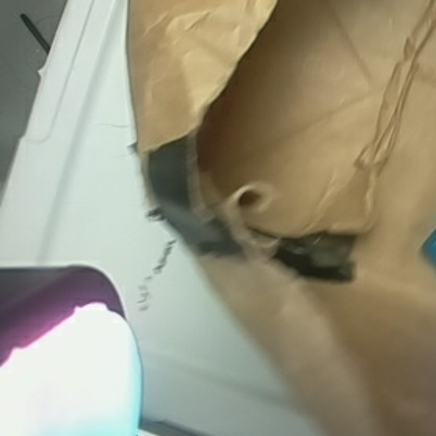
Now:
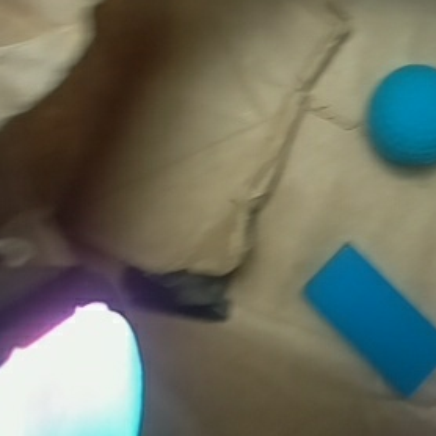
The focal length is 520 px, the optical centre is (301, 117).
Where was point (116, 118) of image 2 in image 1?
[229, 94]
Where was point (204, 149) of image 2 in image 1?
[319, 119]
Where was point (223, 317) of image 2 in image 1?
[349, 278]
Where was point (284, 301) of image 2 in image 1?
[403, 260]
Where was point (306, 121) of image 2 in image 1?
[414, 88]
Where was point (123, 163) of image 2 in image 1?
[239, 137]
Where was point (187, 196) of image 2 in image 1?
[306, 165]
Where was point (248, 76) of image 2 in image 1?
[356, 47]
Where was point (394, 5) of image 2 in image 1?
out of view
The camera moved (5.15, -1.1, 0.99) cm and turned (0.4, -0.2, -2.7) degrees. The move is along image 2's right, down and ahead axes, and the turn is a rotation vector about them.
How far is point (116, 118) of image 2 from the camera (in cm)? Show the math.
Same point in image 1: (229, 94)
Lens distortion: small
Without the rotation = (229, 94) rotated by (-0.4, 0.2, 2.7) degrees = (232, 94)
Disparity in x = 232 − 116 = 116 px
Pixels from centre = 232 − 301 = -69 px
Depth = (focal length × move right − pixels from centre × move ahead) ÷ disparity = (520 × 5.15 − (-69) × 0.99) ÷ 116 = (2678 − (-68.31)) ÷ 116 = 2746.31 ÷ 116 = 23.7 cm
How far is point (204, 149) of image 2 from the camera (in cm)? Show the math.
Same point in image 1: (319, 119)
Lens distortion: small
Without the rotation = (319, 119) rotated by (-0.4, 0.2, 2.7) degrees = (321, 124)
Disparity in x = 321 − 204 = 117 px
Pixels from centre = 321 − 301 = 20 px
Depth = (focal length × move right − pixels from centre × move ahead) ÷ disparity = (520 × 5.15 − 20 × 0.99) ÷ 117 = (2678 − 19.8) ÷ 117 = 2658.2 ÷ 117 = 22.7 cm
